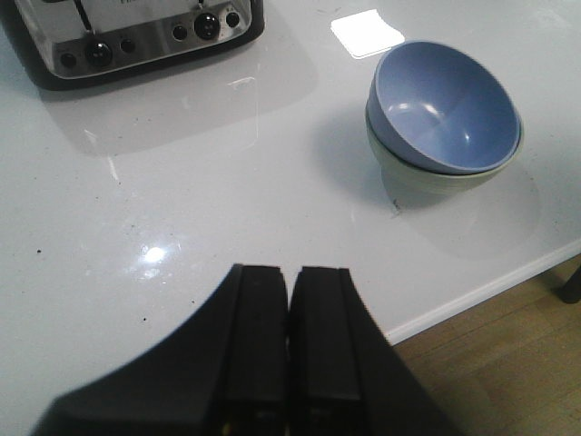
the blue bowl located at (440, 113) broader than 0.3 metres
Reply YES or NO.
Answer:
NO
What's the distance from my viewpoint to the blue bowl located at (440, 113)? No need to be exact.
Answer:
43 centimetres
